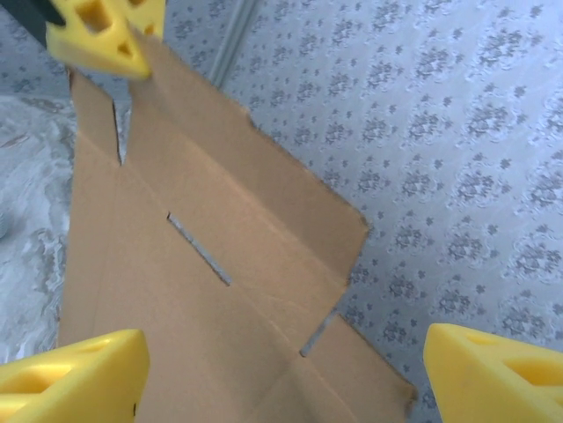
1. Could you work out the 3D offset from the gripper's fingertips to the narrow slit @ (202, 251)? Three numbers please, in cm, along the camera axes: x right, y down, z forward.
-4.5, -1.4, 9.6
